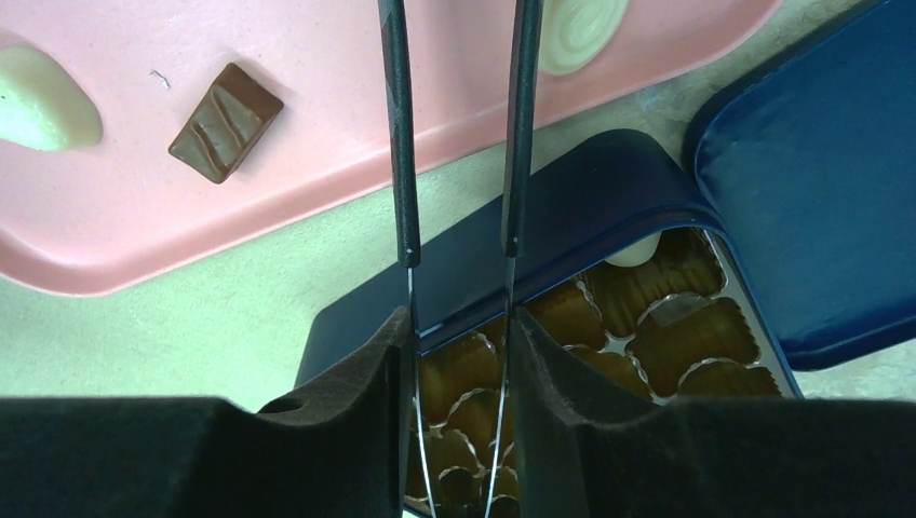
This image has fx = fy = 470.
(1) If the gripper moves 30 millimeters in the direction it points, is it still short of the chocolate at (233, 116), or not? Yes or no?
Solution: yes
(2) Which direction, left or right, aligns the end effector with the chocolate at (233, 116)? Reply in plain English.
Solution: Left.
(3) Advance the TCP 30 millimeters along its approach direction: would it remain short of the pink tray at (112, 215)? Yes or no?
Solution: yes
(4) Horizontally speaking, is the pink tray right of the tool tip? Yes or no?
Solution: no
